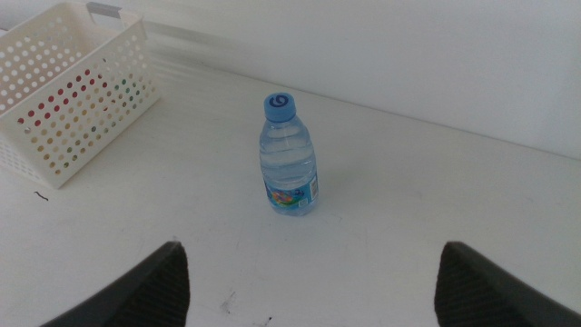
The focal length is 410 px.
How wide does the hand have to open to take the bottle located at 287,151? The bottle located at 287,151: about 5.8 cm.
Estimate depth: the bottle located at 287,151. It's roughly 42.8 cm from the lens.
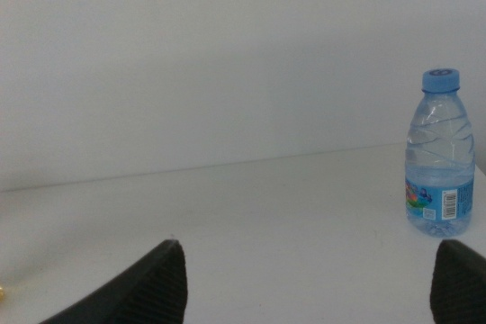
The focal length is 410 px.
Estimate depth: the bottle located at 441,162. It's roughly 38.0 cm from the lens.
